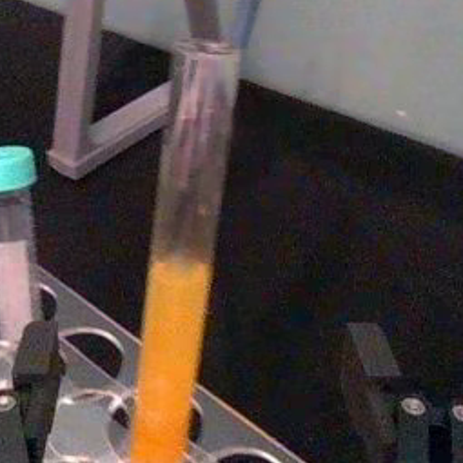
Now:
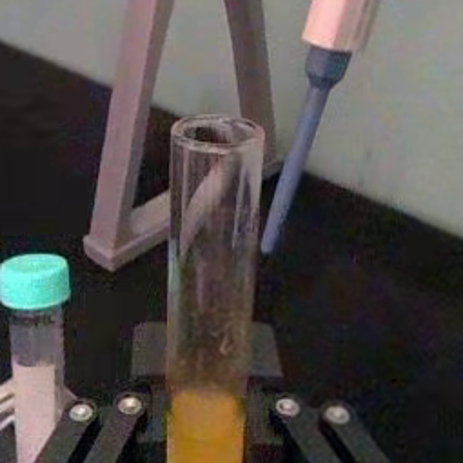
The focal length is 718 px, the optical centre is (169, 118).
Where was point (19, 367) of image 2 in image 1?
out of view
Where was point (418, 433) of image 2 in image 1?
[352, 295]
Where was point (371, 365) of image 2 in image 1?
[311, 244]
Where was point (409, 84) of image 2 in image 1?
out of view
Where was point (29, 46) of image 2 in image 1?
out of view
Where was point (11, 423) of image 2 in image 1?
out of view
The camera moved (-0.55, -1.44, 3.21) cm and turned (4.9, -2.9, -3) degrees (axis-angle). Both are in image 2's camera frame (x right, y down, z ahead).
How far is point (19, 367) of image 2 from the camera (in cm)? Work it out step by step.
Same point in image 1: out of view, so can't triangulate
Estimated depth ~ 22.5 cm
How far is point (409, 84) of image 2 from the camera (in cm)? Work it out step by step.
Same point in image 1: out of view, so can't triangulate
Estimated depth ~ 44.4 cm
